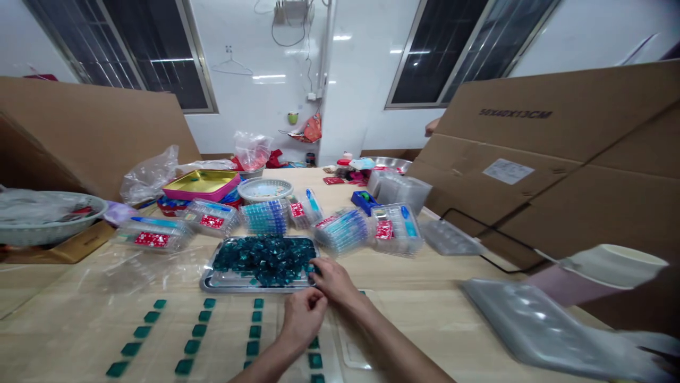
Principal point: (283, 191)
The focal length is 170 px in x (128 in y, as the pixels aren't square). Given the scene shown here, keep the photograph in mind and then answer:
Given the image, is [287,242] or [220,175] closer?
[287,242]

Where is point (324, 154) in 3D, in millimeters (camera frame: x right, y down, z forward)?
(448, -535, 1810)

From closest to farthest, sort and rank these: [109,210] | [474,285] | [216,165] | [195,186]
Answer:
1. [474,285]
2. [109,210]
3. [216,165]
4. [195,186]

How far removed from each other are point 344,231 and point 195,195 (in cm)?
56.4

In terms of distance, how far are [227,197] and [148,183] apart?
1.259ft

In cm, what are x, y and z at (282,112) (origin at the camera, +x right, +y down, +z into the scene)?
(-0.6, -112.2, 179.5)

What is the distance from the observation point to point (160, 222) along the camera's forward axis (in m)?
0.490

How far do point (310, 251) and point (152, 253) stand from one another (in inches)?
18.69

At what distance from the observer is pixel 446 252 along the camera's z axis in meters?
0.491

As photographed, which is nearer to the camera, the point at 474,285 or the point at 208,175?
the point at 474,285

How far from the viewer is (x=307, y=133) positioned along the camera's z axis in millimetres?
1672

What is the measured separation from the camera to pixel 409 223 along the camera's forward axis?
44.2 cm

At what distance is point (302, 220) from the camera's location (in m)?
0.557

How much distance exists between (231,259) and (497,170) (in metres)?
0.828

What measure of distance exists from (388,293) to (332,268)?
0.177m

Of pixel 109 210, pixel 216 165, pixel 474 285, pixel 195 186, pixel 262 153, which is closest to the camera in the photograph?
pixel 474 285

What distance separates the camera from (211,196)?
640 millimetres

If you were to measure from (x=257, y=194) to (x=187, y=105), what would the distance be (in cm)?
192.2

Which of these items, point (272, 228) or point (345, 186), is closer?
point (272, 228)

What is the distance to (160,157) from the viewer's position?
706 mm

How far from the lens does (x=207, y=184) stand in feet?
2.892

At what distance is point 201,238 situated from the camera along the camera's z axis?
0.581 m

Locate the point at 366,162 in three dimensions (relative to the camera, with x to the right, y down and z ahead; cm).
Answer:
(44.5, -20.5, 88.8)
